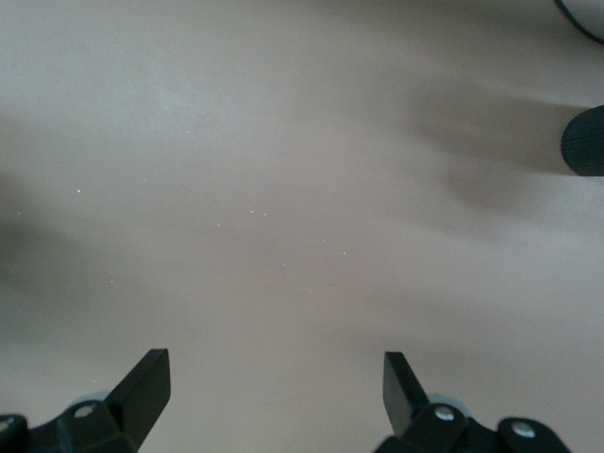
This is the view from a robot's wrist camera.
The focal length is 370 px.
- Is pixel (286, 430) more remote from the camera than pixel (288, 18)?
- yep
- Where along the depth axis is pixel (506, 377), counting from the camera? Measure in millimeters.
- It's roughly 564 mm from the lens.
- Estimate the distance that separates pixel (481, 60) and pixel (208, 209). Measure in millimeters.
- Best guess: 445 mm.
- What distance separates pixel (570, 394) from the camera? Measure in millimeters.
- I'd estimate 564 mm.
- What's the range from the camera to pixel (142, 269)? Measure in millimeters.
- It's roughly 562 mm from the lens.
